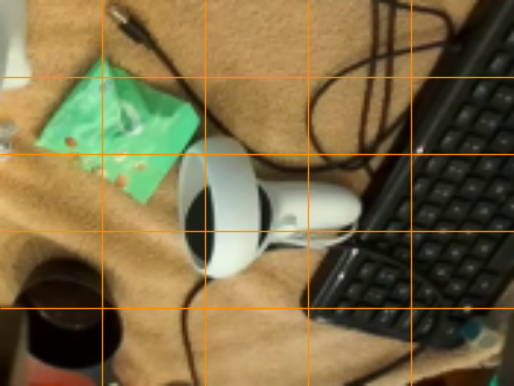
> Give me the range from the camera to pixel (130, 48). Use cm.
57
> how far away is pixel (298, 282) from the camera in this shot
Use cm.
69
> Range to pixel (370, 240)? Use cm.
65
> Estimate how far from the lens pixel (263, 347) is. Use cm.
72
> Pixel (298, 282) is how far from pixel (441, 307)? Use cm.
11
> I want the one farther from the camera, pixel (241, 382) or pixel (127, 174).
pixel (241, 382)
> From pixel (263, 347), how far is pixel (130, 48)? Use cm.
28
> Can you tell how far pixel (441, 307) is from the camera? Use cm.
70
